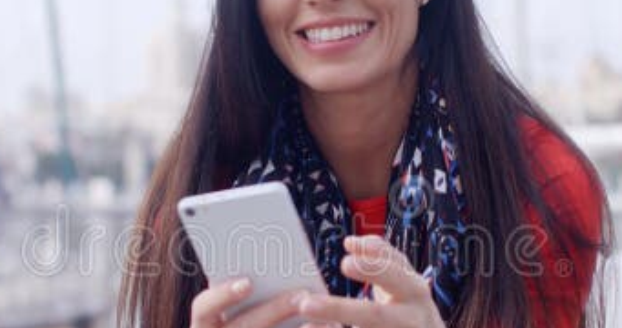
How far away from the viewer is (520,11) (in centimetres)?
1725

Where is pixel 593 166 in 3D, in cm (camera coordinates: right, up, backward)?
(42, 0, -218)

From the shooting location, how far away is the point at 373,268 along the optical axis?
158cm

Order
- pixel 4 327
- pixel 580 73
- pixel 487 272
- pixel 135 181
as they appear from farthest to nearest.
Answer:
1. pixel 135 181
2. pixel 580 73
3. pixel 4 327
4. pixel 487 272

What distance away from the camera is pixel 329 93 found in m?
2.26

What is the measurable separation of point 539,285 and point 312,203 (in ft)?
1.24

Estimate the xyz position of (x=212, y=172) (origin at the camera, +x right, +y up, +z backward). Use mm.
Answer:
(-155, -13, -2291)

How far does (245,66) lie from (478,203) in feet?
1.43

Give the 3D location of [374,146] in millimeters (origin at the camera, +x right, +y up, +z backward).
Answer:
(99, 27, -2274)

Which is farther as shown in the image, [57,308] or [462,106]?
[57,308]

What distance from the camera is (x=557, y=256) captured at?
207 centimetres

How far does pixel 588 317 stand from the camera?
2.19m

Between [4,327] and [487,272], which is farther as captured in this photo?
[4,327]

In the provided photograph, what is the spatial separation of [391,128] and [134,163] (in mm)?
38371

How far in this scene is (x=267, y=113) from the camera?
228cm

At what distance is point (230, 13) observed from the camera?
7.30 ft

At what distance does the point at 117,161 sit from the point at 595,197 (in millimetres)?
37057

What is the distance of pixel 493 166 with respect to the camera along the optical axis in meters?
2.08

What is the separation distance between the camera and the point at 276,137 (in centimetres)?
227

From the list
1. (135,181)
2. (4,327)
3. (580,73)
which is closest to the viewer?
(4,327)

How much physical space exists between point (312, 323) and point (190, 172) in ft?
2.34

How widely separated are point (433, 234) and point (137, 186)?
39916mm
